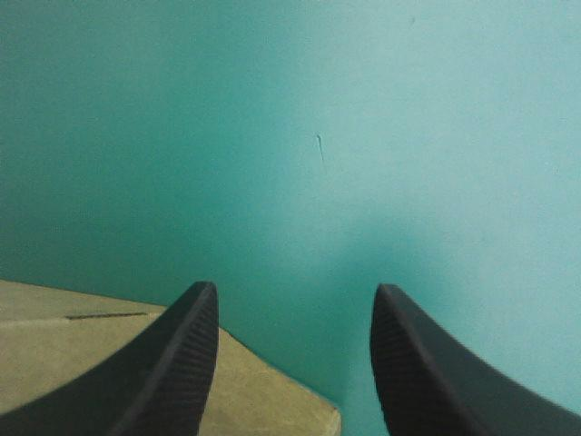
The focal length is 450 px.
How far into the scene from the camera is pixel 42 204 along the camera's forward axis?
31.2 centimetres

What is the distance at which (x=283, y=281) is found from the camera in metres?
0.271

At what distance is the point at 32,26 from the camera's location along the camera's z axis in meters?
0.325

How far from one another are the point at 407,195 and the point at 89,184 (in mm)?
208

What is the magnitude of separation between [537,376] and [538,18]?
7.60 inches

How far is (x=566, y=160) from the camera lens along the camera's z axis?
0.241 m

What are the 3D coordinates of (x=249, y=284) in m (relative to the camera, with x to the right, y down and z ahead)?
(-0.025, 0.054, 0.276)

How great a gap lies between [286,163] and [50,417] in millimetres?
222

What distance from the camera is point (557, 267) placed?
0.783 ft

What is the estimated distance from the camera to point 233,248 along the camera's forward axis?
0.917 feet

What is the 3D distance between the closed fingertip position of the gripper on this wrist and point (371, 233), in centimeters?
14.7

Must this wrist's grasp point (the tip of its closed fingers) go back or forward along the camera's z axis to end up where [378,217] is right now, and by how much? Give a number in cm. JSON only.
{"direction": "forward", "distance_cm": 13.8}

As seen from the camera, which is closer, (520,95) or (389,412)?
(389,412)

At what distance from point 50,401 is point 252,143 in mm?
224

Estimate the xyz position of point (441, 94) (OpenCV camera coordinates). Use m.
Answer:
(0.087, -0.059, 0.258)

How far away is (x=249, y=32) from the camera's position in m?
0.288

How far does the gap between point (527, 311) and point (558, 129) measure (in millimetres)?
99

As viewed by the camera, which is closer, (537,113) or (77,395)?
(77,395)

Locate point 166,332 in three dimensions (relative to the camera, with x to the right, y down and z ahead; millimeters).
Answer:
(-25, 27, 90)

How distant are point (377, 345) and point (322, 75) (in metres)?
0.195

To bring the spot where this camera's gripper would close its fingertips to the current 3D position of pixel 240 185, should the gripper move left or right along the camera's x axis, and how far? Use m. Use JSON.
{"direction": "left", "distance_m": 0.032}

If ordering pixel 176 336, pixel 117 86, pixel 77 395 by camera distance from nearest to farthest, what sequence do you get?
pixel 77 395 → pixel 176 336 → pixel 117 86

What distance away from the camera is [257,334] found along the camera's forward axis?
0.894 ft

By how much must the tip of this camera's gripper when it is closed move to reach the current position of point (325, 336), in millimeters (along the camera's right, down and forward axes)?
(20, 50, 141)

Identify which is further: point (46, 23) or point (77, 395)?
point (46, 23)

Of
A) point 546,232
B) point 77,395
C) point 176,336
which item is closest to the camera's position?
point 77,395

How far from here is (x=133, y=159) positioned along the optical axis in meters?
0.299
